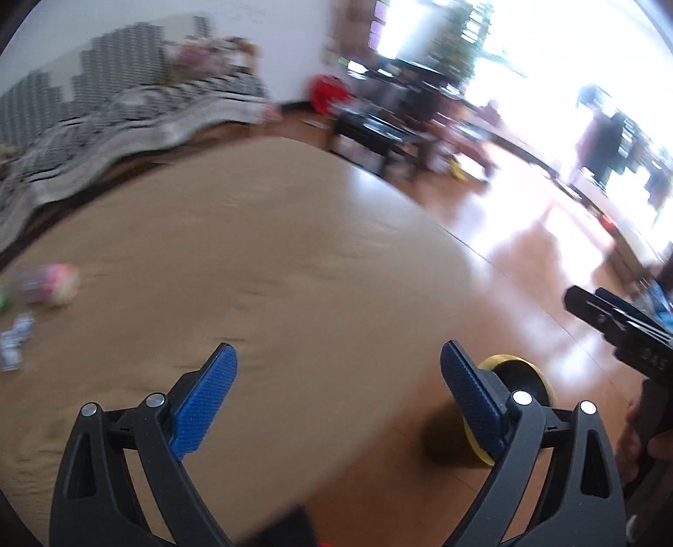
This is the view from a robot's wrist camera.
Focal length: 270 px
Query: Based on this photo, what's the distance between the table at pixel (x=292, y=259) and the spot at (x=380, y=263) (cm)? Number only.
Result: 10.4
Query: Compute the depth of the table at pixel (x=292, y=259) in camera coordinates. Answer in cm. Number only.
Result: 29.9
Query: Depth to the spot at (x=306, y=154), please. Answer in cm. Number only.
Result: 47.4
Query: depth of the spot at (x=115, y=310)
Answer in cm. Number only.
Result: 21.8
